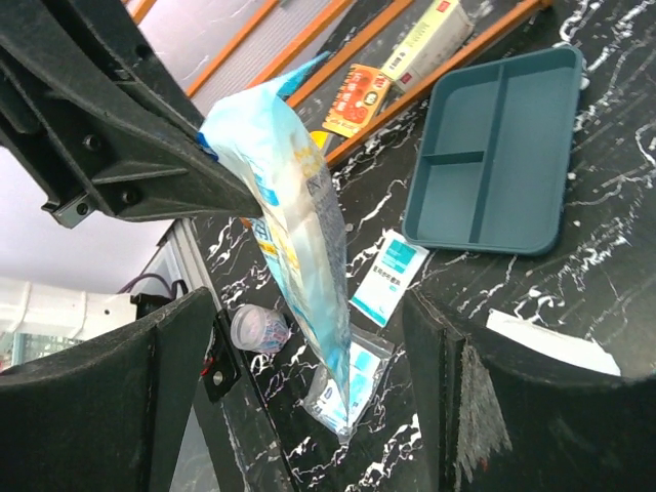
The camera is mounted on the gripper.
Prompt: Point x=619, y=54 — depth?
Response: approximately 38.4 cm

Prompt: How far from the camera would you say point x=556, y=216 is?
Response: approximately 36.0 cm

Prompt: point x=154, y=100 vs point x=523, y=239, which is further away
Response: point x=523, y=239

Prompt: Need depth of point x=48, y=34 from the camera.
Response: approximately 14.6 cm

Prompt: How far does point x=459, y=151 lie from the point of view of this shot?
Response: approximately 46.2 cm

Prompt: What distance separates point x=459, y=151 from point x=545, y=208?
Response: approximately 12.3 cm

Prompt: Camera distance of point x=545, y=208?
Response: approximately 38.2 cm

